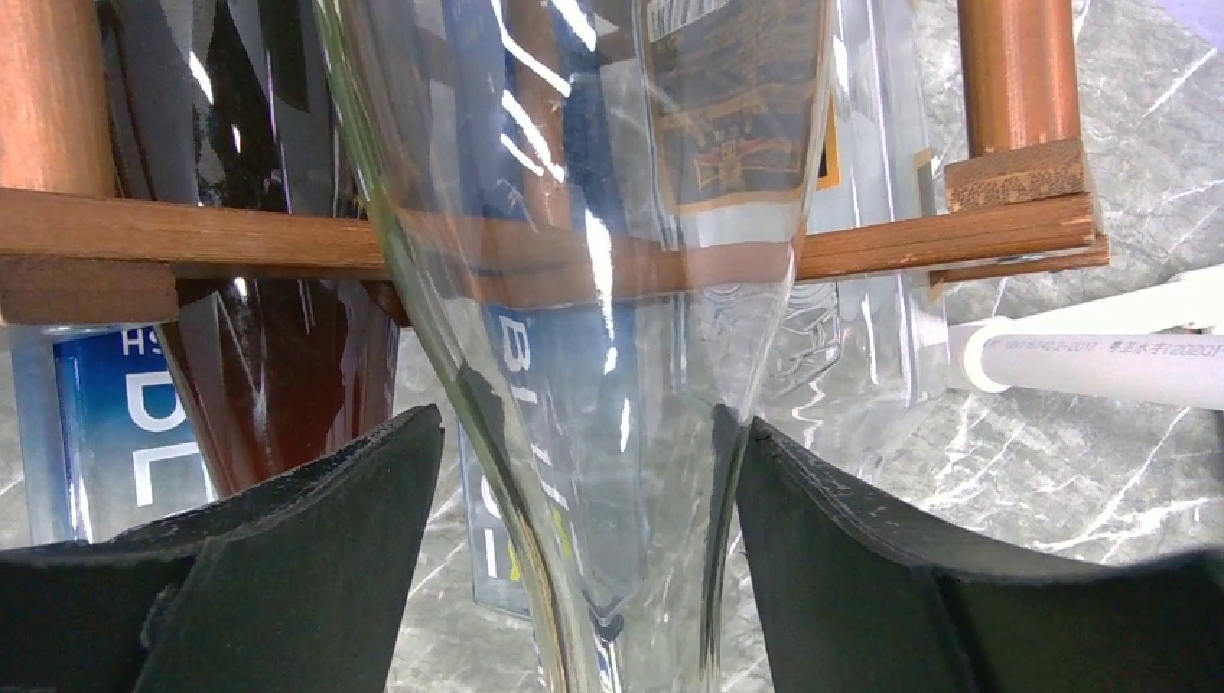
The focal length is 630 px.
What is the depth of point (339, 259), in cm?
11.0
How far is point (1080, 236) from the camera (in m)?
0.098
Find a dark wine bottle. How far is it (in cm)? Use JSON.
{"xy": [282, 345], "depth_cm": 15.5}
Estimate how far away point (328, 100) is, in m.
0.152
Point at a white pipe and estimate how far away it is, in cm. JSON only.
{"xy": [1162, 368], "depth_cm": 21.5}
